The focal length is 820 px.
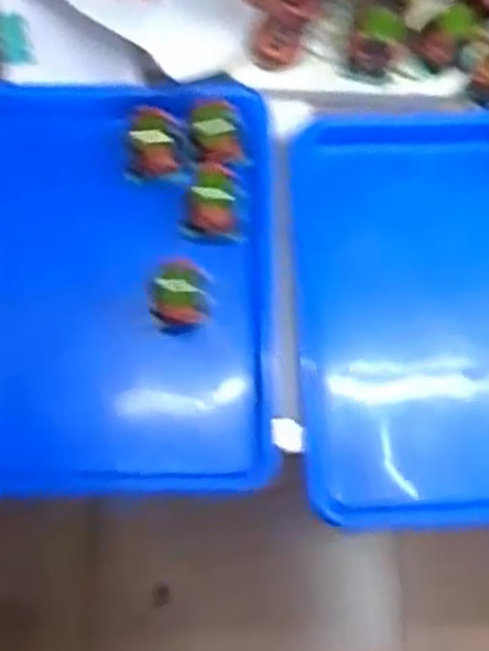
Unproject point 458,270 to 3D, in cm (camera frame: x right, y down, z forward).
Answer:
(19.8, -5.1, 75.6)

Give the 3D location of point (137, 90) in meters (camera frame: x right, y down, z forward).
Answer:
(-0.088, -0.191, 0.682)

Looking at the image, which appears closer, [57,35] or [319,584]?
[57,35]

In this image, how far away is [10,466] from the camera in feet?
2.000

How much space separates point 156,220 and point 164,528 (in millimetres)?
835

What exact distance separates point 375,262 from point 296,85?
181mm

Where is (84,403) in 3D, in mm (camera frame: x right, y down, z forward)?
(-125, 61, 638)

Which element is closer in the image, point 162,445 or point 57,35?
point 162,445

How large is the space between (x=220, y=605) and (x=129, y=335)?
0.776m

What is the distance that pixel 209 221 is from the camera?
660 mm

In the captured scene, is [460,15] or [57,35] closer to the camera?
[460,15]

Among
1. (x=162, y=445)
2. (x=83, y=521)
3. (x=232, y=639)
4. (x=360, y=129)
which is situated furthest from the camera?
(x=83, y=521)

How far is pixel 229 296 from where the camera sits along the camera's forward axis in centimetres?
66.8

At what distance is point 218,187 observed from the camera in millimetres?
650

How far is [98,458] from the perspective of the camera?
609 mm

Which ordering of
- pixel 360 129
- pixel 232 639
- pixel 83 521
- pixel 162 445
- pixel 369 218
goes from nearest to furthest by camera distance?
pixel 162 445 < pixel 360 129 < pixel 369 218 < pixel 232 639 < pixel 83 521

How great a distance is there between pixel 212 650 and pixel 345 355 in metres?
0.668

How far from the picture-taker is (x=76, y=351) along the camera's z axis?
0.658m

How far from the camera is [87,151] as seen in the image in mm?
688

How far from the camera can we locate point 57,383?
646mm

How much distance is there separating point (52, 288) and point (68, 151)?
115 millimetres

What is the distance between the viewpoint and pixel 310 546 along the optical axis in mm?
1350

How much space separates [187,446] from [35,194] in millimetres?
252
